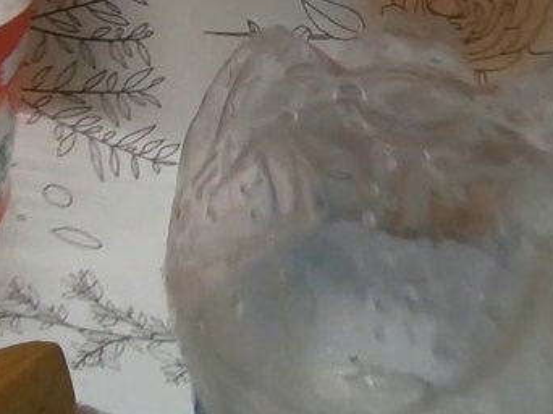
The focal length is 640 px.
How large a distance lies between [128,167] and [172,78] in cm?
2.4

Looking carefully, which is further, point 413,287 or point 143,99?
point 143,99

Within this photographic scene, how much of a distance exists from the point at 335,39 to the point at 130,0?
37 millimetres

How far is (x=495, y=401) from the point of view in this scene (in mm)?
72

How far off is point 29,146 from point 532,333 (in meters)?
0.106

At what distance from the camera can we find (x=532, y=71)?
10.3 centimetres

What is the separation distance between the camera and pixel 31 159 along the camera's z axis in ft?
0.452

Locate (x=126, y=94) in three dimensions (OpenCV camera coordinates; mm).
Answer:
(-29, -22, 124)

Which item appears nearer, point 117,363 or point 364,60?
point 364,60

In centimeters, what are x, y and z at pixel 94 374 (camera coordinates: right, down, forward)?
(-4.7, 4.3, 17.5)

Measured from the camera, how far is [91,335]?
167mm

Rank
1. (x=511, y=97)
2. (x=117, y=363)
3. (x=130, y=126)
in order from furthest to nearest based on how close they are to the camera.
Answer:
(x=117, y=363), (x=130, y=126), (x=511, y=97)

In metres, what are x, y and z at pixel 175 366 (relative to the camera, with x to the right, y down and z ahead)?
(-0.025, 0.039, 0.167)

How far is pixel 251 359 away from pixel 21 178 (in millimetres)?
86

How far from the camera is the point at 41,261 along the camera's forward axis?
15.5 cm

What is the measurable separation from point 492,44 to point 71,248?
10.2cm

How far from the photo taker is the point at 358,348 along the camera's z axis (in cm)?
7.3

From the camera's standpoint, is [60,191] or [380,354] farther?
[60,191]

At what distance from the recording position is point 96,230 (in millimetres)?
146

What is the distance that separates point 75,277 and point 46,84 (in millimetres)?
50

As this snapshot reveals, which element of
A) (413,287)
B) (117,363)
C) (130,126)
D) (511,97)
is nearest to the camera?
(413,287)

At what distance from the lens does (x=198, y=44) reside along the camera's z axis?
0.114m

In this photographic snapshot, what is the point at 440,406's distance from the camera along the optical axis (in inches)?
2.87
